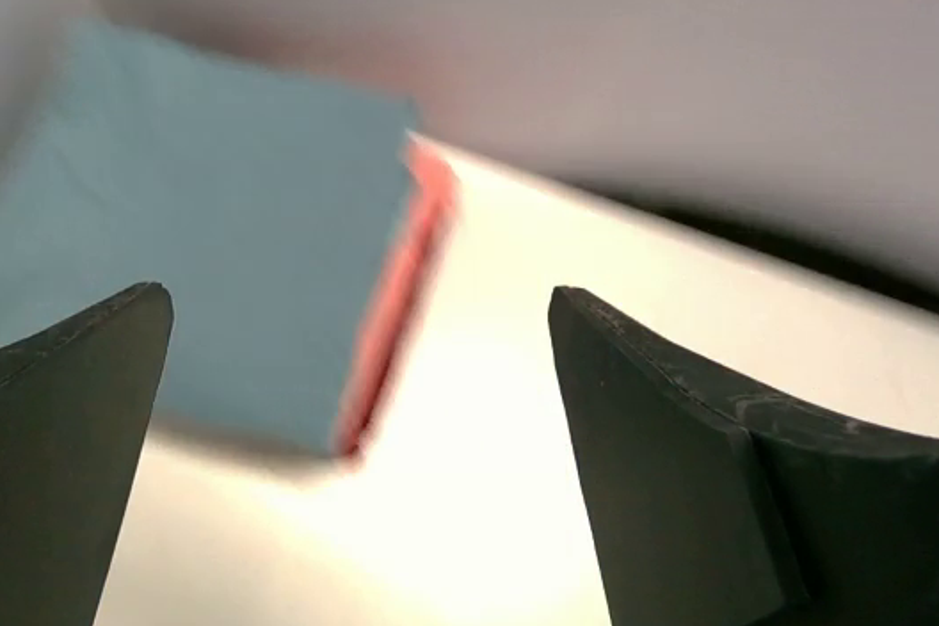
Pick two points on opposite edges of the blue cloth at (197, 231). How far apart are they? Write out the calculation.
Actual size ≈ 24.4 cm
Edge pixels: (4, 175), (375, 283)
Apparent size = √((375 - 4)² + (283 - 175)²) = 386 px
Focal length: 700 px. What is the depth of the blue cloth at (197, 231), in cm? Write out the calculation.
Distance = focal length · actual size / apparent size = 700 · 24.4 / 386 = 44.2 cm
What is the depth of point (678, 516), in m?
0.085
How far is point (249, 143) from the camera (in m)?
0.445
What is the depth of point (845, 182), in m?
0.486
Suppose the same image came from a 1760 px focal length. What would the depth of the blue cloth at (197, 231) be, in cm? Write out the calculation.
Distance = focal length · actual size / apparent size = 1760 · 24.4 / 386 = 111.3 cm
